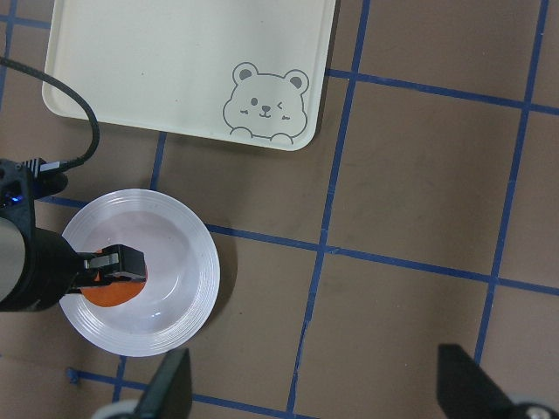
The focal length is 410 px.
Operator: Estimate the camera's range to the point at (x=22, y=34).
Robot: 0.566 m
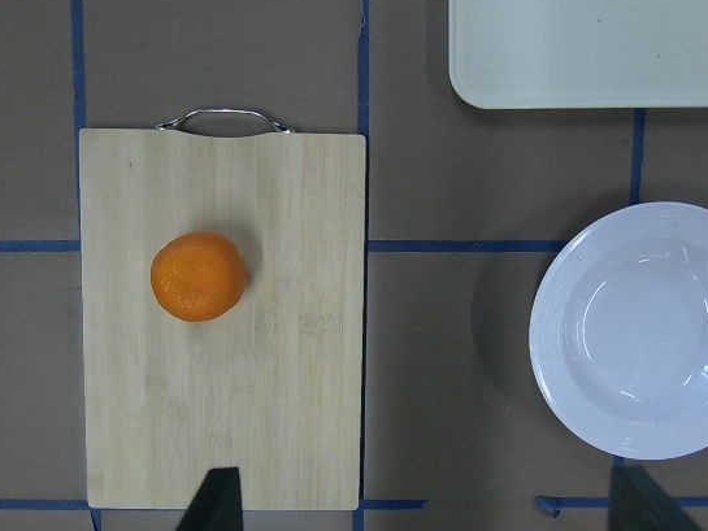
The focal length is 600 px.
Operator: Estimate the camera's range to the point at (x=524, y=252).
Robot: 0.533 m
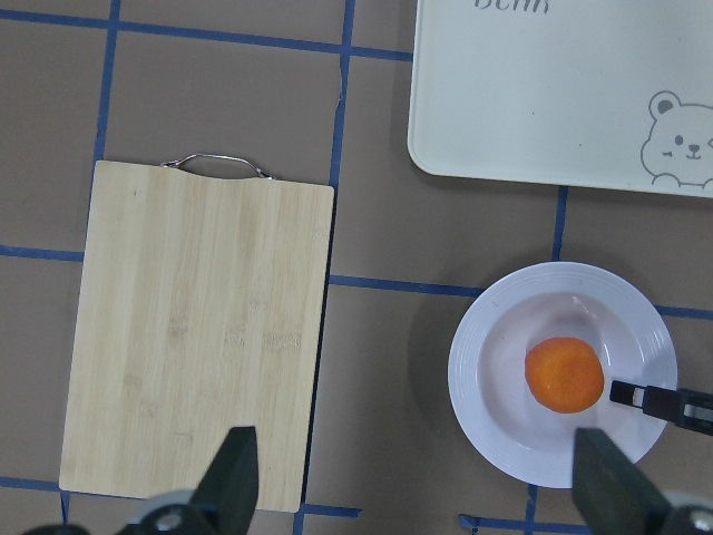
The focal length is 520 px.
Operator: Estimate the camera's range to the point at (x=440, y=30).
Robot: 0.538 m
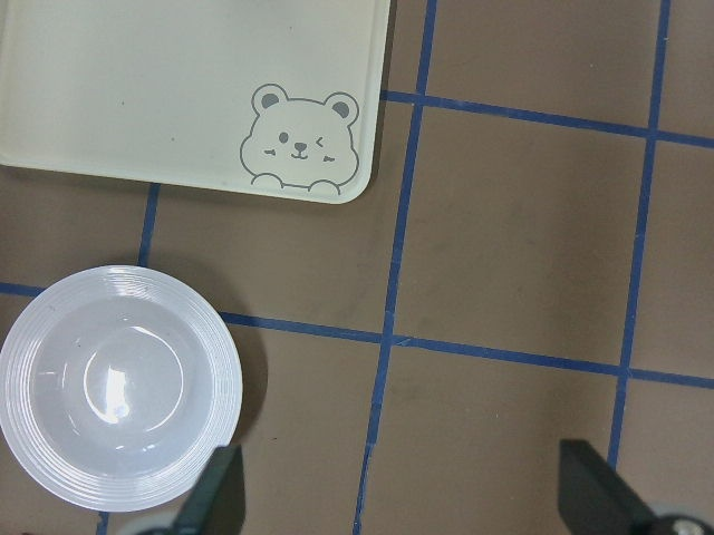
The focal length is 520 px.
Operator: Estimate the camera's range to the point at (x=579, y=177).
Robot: 0.515 m
